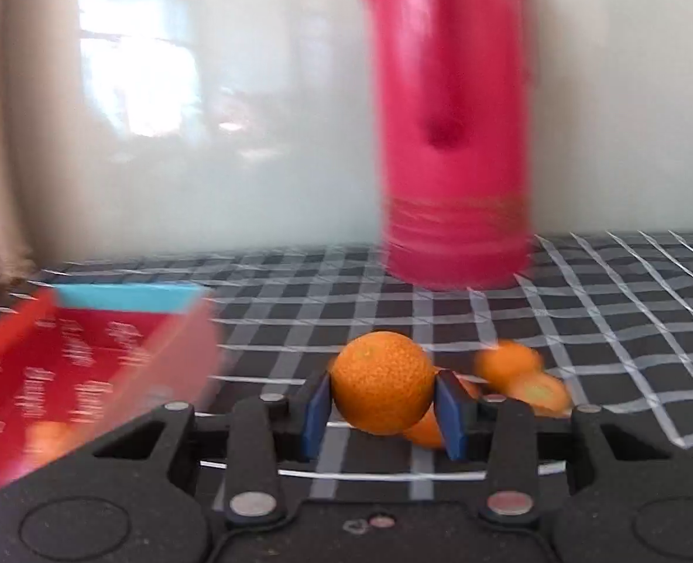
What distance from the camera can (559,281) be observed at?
35.3 centimetres

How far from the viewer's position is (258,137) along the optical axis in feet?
1.602

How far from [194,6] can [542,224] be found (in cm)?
50.3

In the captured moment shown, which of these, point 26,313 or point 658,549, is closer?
point 658,549

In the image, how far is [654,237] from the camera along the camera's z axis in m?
0.424

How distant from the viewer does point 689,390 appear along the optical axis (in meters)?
0.198

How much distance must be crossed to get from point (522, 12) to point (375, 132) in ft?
0.706

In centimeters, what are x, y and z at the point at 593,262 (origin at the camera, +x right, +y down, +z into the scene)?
(24.4, -1.9, 38.3)

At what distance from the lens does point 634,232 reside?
1.455 ft

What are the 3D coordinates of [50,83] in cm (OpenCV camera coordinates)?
(-45.3, -29.1, 49.1)

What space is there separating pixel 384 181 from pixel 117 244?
1.343 ft

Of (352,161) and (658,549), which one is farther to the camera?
(352,161)

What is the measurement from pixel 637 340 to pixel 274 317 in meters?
0.281

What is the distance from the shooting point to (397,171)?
1.197 feet

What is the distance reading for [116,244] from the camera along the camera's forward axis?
569 millimetres

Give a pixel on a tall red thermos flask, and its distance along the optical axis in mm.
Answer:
(453, 113), 303 mm

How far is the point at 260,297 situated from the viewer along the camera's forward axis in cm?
39.4

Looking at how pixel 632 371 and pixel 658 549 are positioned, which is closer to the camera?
pixel 658 549

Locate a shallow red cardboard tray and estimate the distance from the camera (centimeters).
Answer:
(72, 341), 32.2 centimeters
